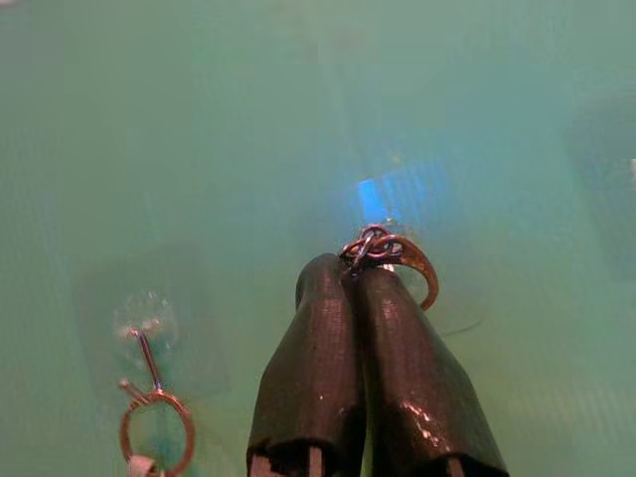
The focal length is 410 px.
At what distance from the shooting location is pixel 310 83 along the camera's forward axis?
14.5 cm

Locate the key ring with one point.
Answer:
(396,254)

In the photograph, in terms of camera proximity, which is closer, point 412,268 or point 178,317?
point 412,268

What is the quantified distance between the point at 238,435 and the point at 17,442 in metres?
0.091

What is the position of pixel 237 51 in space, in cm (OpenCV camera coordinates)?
(-3.2, -7.1, 14.8)

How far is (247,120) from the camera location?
0.483 ft

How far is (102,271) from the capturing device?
154 mm

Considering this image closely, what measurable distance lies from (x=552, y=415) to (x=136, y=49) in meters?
0.203

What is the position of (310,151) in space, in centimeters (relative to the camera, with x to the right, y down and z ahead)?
(-0.4, -3.3, 14.5)

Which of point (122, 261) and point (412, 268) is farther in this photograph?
point (122, 261)

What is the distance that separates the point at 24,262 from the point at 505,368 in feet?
0.612

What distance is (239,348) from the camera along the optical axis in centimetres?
14.8

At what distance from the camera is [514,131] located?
13.7 cm

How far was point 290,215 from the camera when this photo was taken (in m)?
0.146

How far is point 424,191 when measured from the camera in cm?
14.1

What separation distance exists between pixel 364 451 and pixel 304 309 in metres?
0.027

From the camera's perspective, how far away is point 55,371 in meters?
0.156
